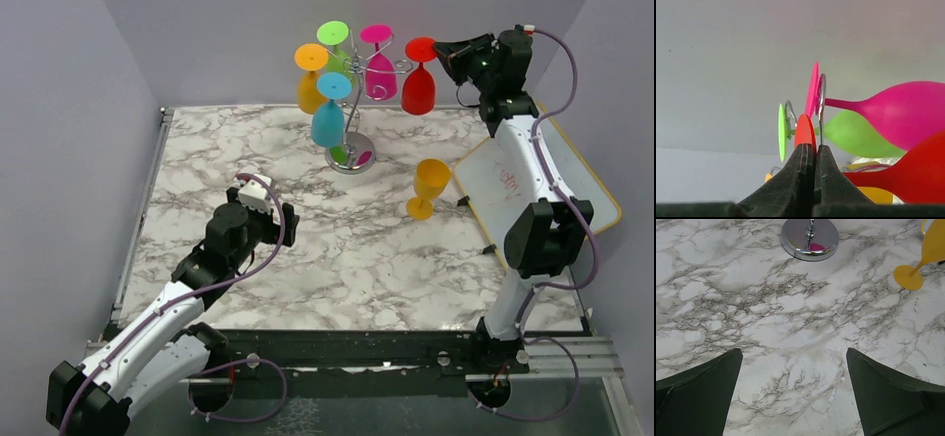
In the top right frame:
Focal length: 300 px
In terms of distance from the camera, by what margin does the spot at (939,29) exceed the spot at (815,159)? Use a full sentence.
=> The camera's distance to the spot at (939,29) is greater than its distance to the spot at (815,159) by 0.232 m.
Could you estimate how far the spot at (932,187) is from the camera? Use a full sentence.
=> The depth at the spot at (932,187) is 0.160 m.
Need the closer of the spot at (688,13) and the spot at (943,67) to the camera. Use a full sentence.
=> When the spot at (688,13) and the spot at (943,67) are compared by distance to the camera, the closer is the spot at (688,13).
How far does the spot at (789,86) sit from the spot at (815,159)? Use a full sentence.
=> The real-world distance between the spot at (815,159) and the spot at (789,86) is approximately 0.387 m.
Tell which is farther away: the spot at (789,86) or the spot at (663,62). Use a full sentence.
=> Of the spot at (789,86) and the spot at (663,62), the one sitting further away is the spot at (789,86).
